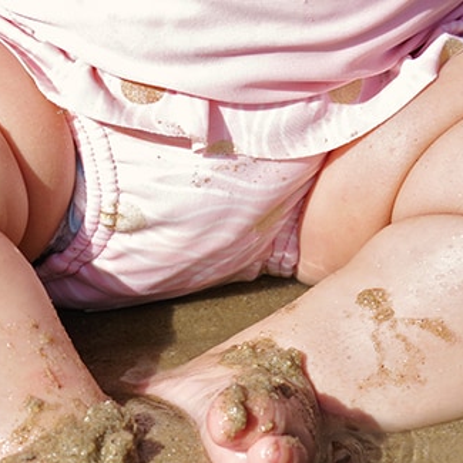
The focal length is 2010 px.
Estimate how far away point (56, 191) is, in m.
0.833
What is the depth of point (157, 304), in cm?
90.8
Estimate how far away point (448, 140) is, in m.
0.826
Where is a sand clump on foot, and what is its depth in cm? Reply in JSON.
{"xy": [84, 459], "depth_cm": 74.4}
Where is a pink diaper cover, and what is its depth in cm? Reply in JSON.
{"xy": [170, 220], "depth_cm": 84.7}
